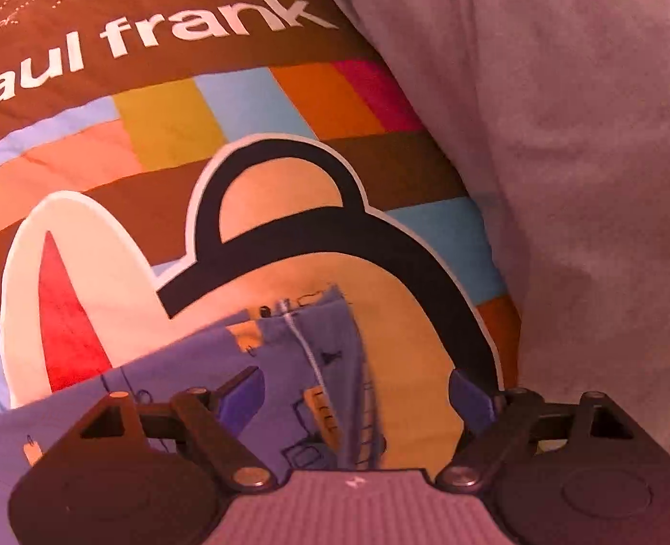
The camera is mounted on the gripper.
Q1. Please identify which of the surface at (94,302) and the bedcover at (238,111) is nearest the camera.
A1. The surface at (94,302).

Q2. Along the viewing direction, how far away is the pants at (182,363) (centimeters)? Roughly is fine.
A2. Approximately 19 centimeters.

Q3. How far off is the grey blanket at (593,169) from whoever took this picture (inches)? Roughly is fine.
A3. Approximately 5 inches.

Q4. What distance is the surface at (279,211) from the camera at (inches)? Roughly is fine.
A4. Approximately 9 inches.

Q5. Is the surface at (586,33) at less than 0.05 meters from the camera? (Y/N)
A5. N.

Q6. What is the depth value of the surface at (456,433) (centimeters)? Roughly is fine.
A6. Approximately 22 centimeters.

